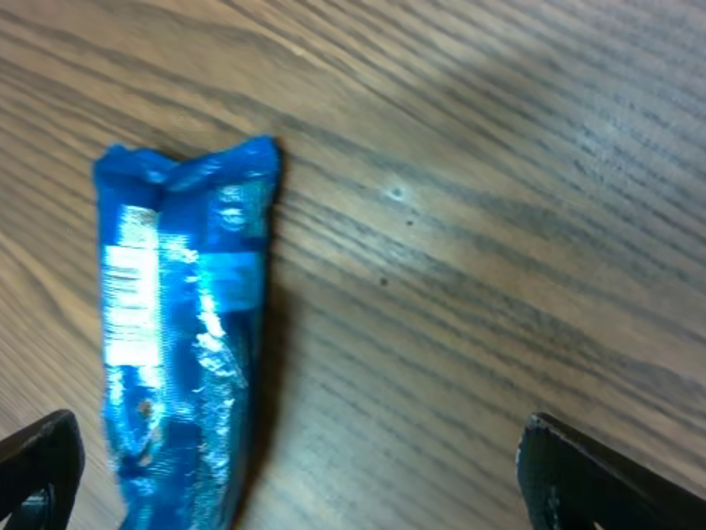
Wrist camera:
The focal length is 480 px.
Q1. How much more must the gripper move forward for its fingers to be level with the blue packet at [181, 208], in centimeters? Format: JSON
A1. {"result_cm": 6.7}

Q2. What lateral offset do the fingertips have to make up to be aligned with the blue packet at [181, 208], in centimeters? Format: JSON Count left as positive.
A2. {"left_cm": 3.5}

